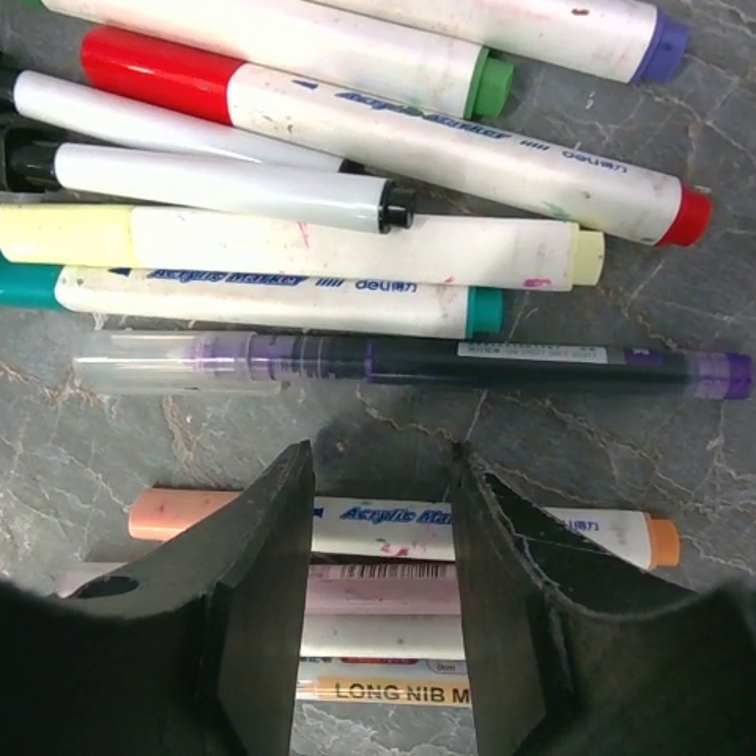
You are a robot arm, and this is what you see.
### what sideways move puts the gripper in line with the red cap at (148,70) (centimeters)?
4.4 centimeters left

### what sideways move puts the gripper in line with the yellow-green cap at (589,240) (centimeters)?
3.9 centimeters right

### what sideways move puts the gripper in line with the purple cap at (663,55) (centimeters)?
5.1 centimeters right

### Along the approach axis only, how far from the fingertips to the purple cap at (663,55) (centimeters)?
3.9 centimeters

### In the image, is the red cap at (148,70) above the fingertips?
yes

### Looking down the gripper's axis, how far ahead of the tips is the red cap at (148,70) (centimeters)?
4.6 centimeters

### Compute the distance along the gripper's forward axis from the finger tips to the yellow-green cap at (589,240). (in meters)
0.019 meters

